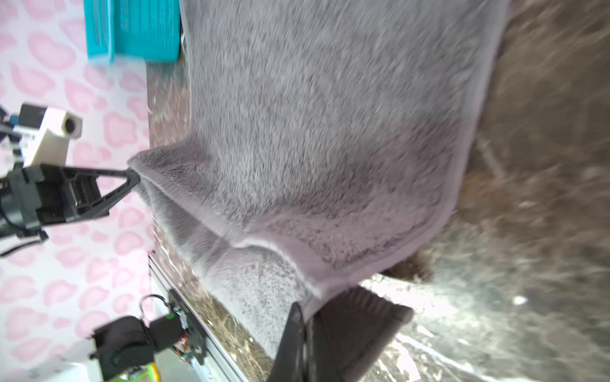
What depth would a depth sensor at the camera report for the surface at (375, 182)?
[A] 159 mm [B] 323 mm
A
More than 80 mm between the camera and the surface at (332, 144)?
[A] No [B] Yes
B
The surface at (169, 136) is how far from the camera?
[A] 486 mm [B] 1432 mm [C] 834 mm [D] 283 mm
A
is the surface at (173, 12) behind the surface at (418, 159) depth-wise
[A] No [B] Yes
B
which one is more distant the surface at (406, 259) or the surface at (183, 152)
[A] the surface at (183, 152) [B] the surface at (406, 259)
A
